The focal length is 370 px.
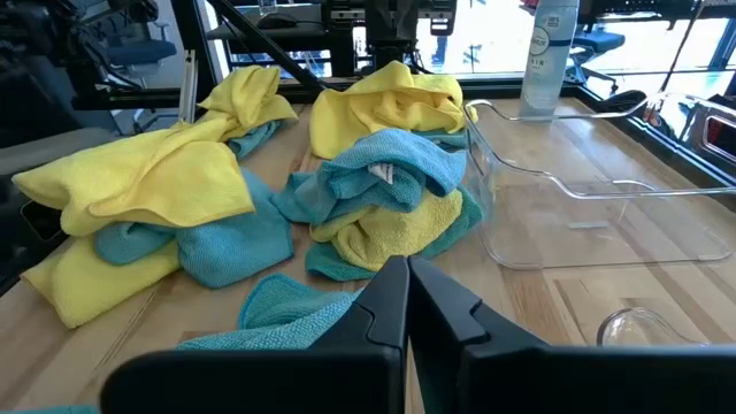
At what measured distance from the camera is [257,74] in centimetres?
58.4

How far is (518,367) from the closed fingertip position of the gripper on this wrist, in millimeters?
68

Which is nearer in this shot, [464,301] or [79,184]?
[464,301]

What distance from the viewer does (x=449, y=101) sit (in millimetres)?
549

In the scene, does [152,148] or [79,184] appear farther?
[152,148]

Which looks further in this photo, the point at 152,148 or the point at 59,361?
the point at 152,148

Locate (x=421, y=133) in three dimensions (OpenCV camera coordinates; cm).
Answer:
(7.1, -11.2, 56.0)

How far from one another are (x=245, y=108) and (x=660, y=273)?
539mm

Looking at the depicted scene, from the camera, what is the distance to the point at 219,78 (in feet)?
2.348

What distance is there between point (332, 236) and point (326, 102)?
268 millimetres

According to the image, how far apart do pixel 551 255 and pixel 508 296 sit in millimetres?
73

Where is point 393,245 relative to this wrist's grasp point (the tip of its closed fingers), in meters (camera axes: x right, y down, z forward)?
(0.007, 0.014, 0.222)

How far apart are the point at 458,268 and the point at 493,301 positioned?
4.7 centimetres

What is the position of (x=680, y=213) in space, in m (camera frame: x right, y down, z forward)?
(0.337, 0.005, 0.405)

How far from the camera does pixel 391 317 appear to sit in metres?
0.068

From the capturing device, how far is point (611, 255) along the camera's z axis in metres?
0.353

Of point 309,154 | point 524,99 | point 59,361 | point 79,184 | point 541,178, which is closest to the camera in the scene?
point 59,361

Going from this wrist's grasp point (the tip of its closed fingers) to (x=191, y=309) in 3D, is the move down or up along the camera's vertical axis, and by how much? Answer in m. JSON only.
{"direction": "down", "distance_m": 0.067}

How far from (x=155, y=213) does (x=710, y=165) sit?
61.0 cm

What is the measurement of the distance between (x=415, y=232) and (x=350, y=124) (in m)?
0.268

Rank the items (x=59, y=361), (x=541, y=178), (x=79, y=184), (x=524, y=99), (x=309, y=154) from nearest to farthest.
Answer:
(x=59, y=361)
(x=79, y=184)
(x=541, y=178)
(x=309, y=154)
(x=524, y=99)

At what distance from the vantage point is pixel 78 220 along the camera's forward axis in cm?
28.9

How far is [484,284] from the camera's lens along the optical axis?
0.328m

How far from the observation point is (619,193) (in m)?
0.437

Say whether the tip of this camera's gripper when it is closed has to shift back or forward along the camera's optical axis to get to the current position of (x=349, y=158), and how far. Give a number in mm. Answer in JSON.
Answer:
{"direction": "forward", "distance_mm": 185}

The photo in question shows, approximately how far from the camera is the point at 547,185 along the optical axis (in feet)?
1.512

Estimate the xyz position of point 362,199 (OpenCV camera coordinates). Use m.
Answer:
(-0.009, -0.008, 0.316)
